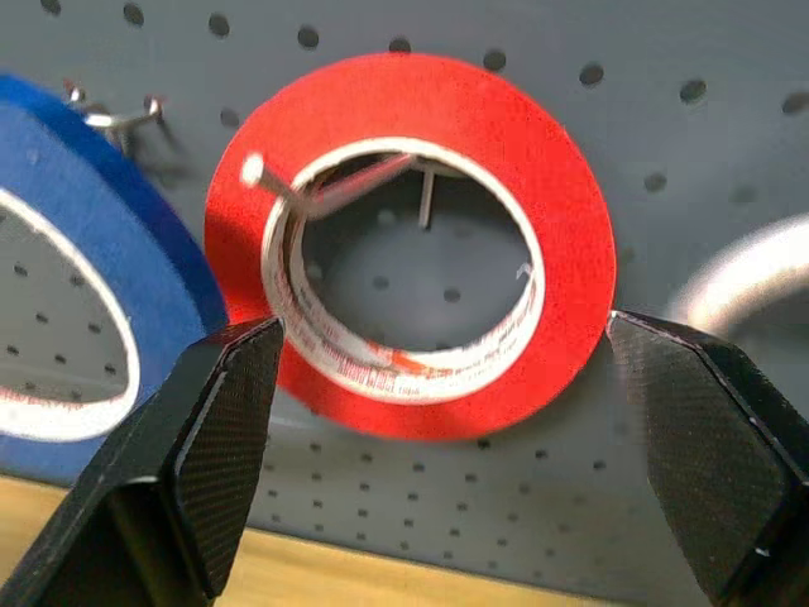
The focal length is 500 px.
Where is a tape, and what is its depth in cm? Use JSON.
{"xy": [445, 110], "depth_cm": 12.6}
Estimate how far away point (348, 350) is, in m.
0.183
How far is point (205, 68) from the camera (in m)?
0.146
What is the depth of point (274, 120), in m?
0.133
